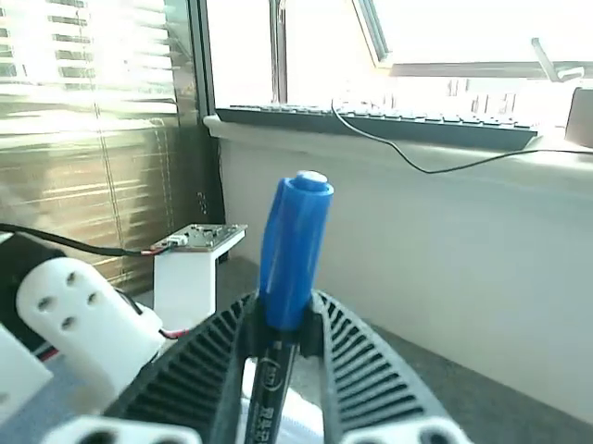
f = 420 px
What's the depth of the surface at column 20, row 133 in this frame, in centimeters? 57.5 centimetres
What's the depth of the surface at column 297, row 95 in this frame, in centimeters? 84.9 centimetres
What's the depth of the surface at column 555, row 281 in this frame, in centimeters? 41.5 centimetres
What's the depth of the surface at column 412, row 250 in this frame, in centimeters? 52.2 centimetres
What's the depth of the surface at column 409, row 310 in this frame, in centimeters? 55.6 centimetres
What's the depth of the surface at column 455, row 393 in this frame, in centimeters? 48.0 centimetres
